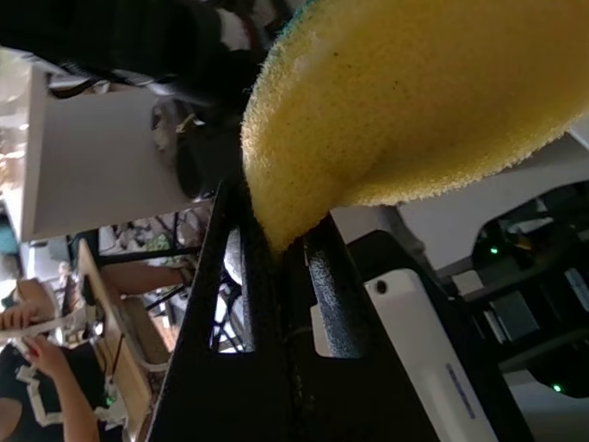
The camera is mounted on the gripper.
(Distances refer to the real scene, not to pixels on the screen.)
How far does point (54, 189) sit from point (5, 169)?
about 16.7 cm
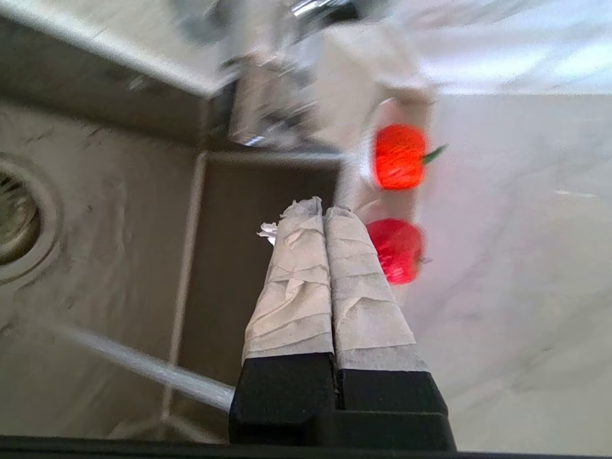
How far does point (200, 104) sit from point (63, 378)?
about 31.5 cm
